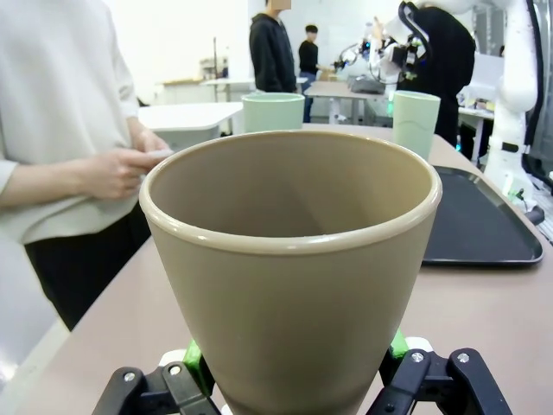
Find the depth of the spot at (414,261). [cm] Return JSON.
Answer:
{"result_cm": 7}
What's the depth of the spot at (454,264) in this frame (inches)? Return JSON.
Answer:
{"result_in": 13}
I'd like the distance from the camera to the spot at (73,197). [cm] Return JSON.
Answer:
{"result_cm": 44}
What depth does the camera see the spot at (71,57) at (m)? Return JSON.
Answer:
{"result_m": 0.43}
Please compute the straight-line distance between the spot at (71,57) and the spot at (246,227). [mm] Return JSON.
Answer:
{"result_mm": 538}
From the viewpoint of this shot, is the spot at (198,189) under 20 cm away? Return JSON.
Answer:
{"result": true}
